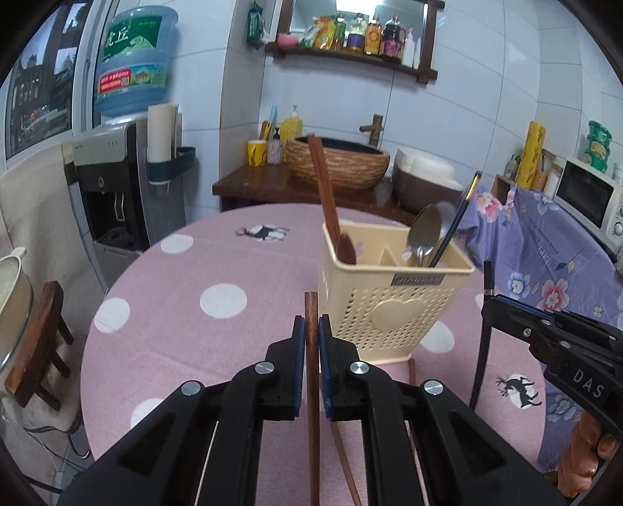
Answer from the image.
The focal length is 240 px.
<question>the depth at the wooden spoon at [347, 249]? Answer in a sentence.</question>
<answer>From the viewpoint of this photo, the wooden spoon at [347, 249] is 17.1 centimetres away.</answer>
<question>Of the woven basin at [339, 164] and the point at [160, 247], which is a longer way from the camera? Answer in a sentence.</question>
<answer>Given the woven basin at [339, 164] and the point at [160, 247], the farther one from the lens is the woven basin at [339, 164].</answer>
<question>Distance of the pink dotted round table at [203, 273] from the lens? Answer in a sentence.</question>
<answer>The pink dotted round table at [203, 273] is at a depth of 36.7 centimetres.</answer>
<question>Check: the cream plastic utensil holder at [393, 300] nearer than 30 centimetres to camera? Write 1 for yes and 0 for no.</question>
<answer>1</answer>
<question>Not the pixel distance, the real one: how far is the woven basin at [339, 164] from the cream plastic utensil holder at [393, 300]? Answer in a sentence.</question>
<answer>The real-world distance between the woven basin at [339, 164] and the cream plastic utensil holder at [393, 300] is approximately 57.7 centimetres.</answer>
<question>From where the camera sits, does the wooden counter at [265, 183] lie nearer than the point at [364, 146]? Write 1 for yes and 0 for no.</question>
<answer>1</answer>
